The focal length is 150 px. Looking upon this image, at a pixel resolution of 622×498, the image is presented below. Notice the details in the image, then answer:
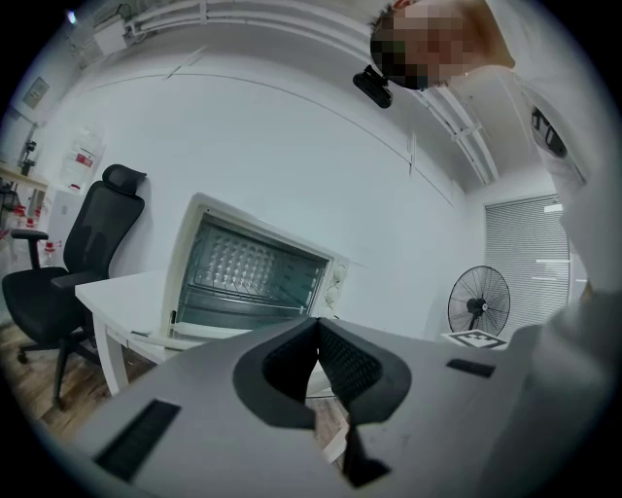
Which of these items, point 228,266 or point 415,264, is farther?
point 415,264

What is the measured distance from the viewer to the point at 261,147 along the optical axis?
2.471ft

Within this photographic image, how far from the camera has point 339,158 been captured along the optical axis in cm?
90.4

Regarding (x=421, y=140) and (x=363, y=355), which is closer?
(x=363, y=355)

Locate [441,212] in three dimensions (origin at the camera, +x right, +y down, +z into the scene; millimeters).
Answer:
(1405, -396, 1275)

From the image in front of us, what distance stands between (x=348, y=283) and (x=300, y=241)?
67.3 centimetres

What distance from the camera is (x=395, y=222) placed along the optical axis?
103.5cm

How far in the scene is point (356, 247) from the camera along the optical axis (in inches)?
36.34

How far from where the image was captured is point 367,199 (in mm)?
961

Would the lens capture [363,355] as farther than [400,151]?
No

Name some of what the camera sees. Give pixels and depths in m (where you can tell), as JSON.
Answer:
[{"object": "standing fan", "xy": [478, 302]}, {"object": "open oven", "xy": [248, 272], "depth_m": 0.501}]

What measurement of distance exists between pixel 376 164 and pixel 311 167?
21.70 inches

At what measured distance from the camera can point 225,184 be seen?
0.70 m

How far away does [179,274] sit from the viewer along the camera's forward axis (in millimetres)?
193

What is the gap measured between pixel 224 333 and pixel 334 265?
30.8 centimetres

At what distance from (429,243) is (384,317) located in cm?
81.7

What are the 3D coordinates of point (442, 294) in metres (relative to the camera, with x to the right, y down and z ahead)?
(1.422, 0.499, 1.261)

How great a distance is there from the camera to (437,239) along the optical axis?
4.026ft
